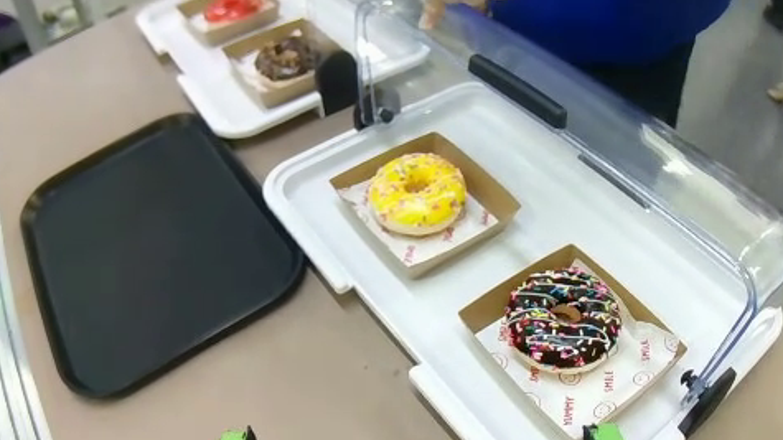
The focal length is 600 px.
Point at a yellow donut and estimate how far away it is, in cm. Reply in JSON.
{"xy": [416, 195], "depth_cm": 55.1}
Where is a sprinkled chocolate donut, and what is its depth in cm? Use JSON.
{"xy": [562, 322], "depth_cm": 46.1}
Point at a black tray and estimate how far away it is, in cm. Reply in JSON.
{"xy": [159, 249], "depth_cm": 55.7}
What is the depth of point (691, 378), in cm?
41.7
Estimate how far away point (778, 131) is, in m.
2.203
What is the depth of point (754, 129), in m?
2.189
